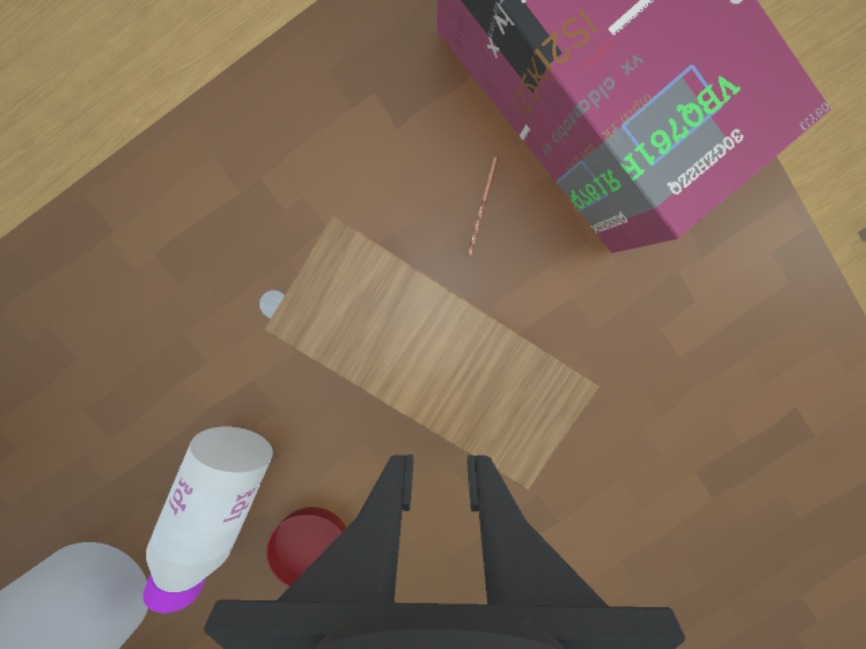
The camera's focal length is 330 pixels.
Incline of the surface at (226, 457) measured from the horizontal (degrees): 90 degrees
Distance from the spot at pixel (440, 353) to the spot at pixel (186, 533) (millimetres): 169 millimetres
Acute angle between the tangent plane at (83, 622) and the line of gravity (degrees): 0 degrees
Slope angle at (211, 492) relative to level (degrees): 15 degrees
